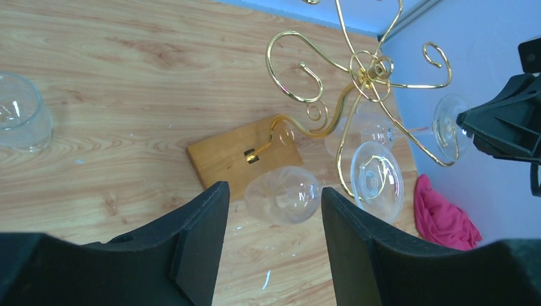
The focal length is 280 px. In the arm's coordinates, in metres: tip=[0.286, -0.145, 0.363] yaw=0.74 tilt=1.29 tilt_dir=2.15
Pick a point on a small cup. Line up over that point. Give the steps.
Small cup: pixel (29, 133)
Spot straight below the gripper: (170, 235)
Gap right in the picture ≈ -0.190 m
Gap up in the picture ≈ 0.099 m
Picture right, in the arm's axes = (cos(yaw), sin(yaw)) = (cos(0.74), sin(0.74)) = (0.738, 0.674)
Picture up, in the arm's axes = (-sin(yaw), cos(yaw)) = (-0.674, 0.738)
Move = gap right × picture right + gap up × picture up = -0.190 × (0.738, 0.674) + 0.099 × (-0.674, 0.738) = (-0.207, -0.055) m
Target = tip + move = (0.286, -0.145) + (-0.207, -0.055) = (0.079, -0.200) m
Length of the move = √((-0.207)² + (-0.055)²) = 0.214 m
Already lined up (within 0.02 m)? 0.214 ≥ 0.02, so no
